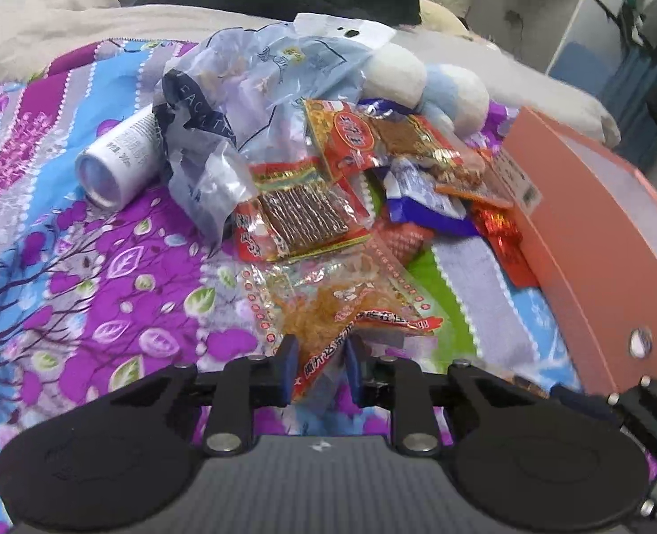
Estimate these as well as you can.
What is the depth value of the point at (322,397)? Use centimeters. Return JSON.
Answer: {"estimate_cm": 16.8}
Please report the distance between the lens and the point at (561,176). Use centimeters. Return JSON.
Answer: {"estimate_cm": 25.0}
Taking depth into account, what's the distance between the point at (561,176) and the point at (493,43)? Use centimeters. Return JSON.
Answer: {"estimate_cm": 207.5}
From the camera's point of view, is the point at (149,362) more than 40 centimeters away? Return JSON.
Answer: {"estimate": false}
